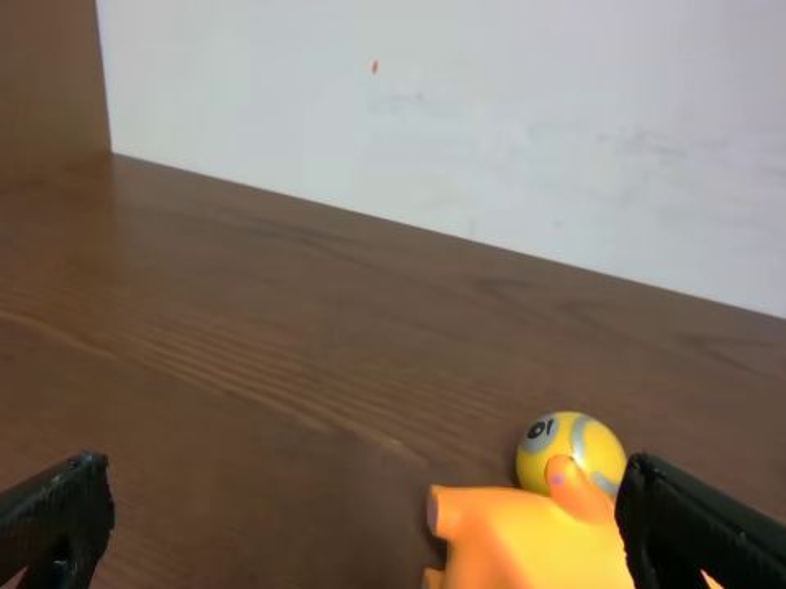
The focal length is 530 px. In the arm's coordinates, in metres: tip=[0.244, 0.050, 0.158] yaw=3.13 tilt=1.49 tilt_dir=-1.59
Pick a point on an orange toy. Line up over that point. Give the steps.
Orange toy: at (534, 532)
Going straight down, the gripper lands: below the picture
Gap right in the picture: about 0.087 m
Gap up in the picture: about 0.072 m
Picture right, in the arm's axes = (cos(yaw), sin(yaw)) = (cos(3.13), sin(3.13)) = (-1.000, 0.012)
Picture up, in the arm's axes = (-sin(yaw), cos(yaw)) = (-0.012, -1.000)
Move = gap right * picture right + gap up * picture up = 0.087 * (-1.000, 0.012) + 0.072 * (-0.012, -1.000) = (-0.088, -0.071) m
Target = tip + move = (0.244, 0.050) + (-0.088, -0.071) = (0.156, -0.021) m
Length of the move = sqrt((-0.088)^2 + (-0.071)^2) = 0.113 m
Lined up to begin with (within 0.02 m)? 0.113 >= 0.02, so no
